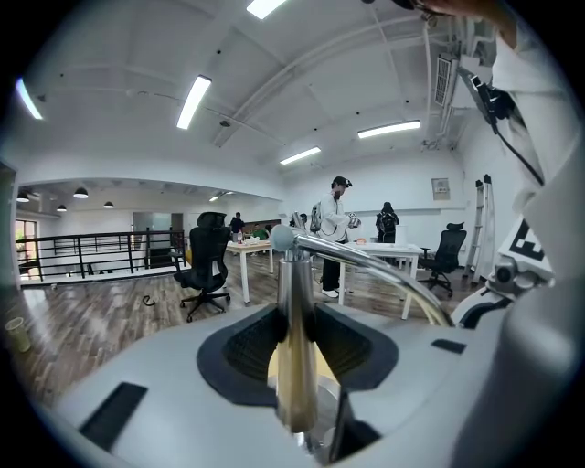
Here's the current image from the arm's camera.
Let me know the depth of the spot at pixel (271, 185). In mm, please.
~4909 mm
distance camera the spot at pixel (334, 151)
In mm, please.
~3650 mm
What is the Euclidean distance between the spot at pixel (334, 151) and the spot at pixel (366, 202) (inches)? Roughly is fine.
~70 in
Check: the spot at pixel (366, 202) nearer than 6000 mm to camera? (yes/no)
Yes
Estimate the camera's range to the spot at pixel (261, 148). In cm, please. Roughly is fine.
~369 cm
